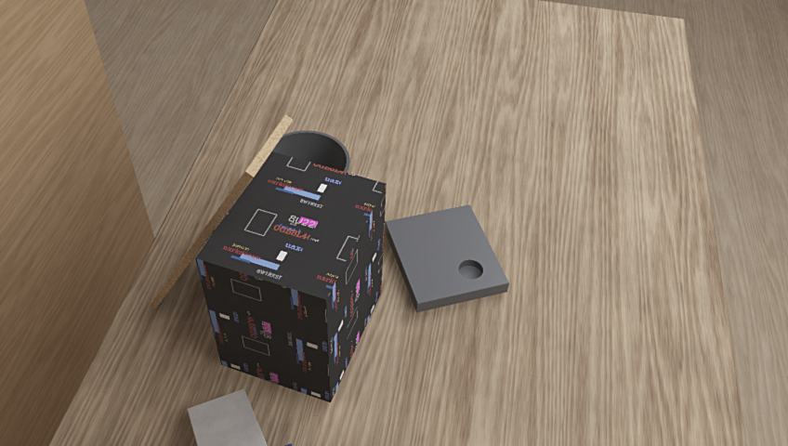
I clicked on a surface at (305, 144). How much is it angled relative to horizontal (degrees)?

83°.

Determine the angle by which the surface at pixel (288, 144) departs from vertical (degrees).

7°.

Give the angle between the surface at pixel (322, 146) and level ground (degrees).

83°.

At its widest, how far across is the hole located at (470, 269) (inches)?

1 inch.

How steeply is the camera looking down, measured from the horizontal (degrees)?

48°.

